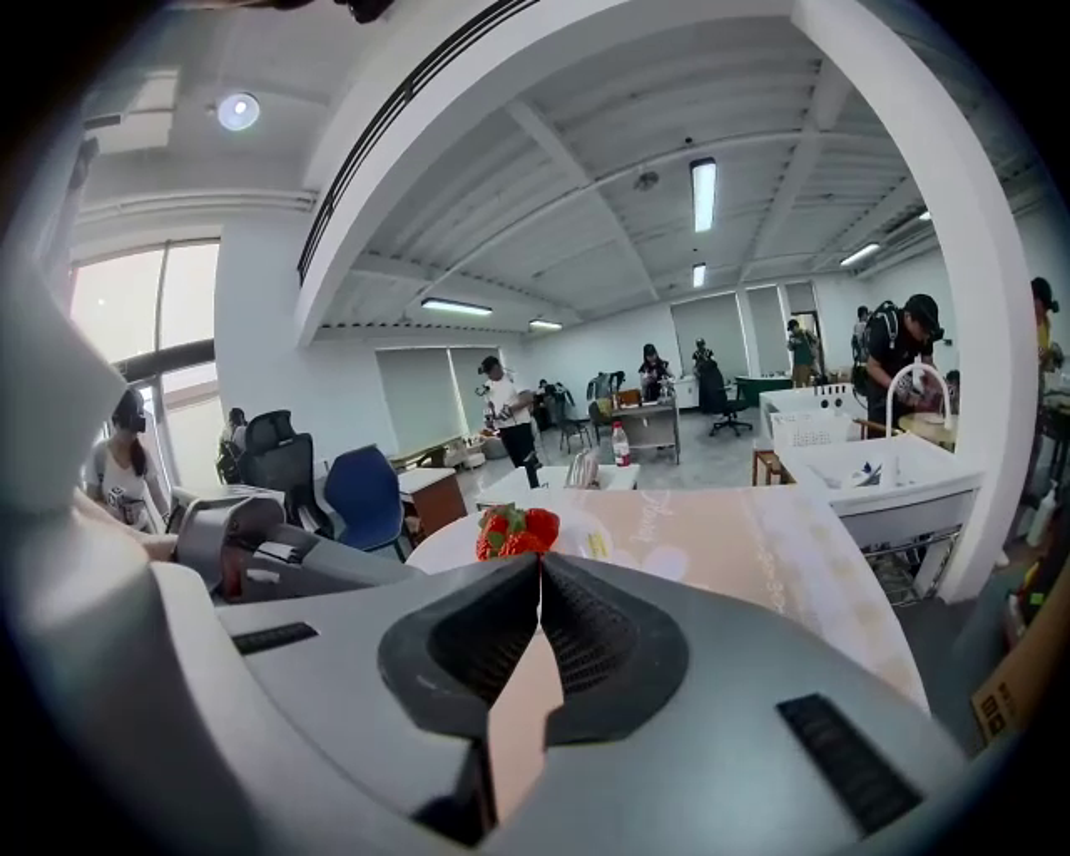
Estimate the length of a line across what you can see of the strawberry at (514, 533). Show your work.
Real size ≈ 5.8 cm
Edges: (478, 533), (559, 533)
Size in the image = 559 − 478 = 81 px
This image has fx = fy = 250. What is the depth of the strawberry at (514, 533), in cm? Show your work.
Distance from the camera = focal length × real size ÷ size in the image = 250 × 5.8 ÷ 81 = 17.9 cm
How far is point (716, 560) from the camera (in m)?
0.265
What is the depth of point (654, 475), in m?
2.755
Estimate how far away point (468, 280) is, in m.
3.010
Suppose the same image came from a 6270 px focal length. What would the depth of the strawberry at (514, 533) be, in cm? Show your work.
Distance from the camera = focal length × real size ÷ size in the image = 6270 × 5.8 ÷ 81 = 449.0 cm
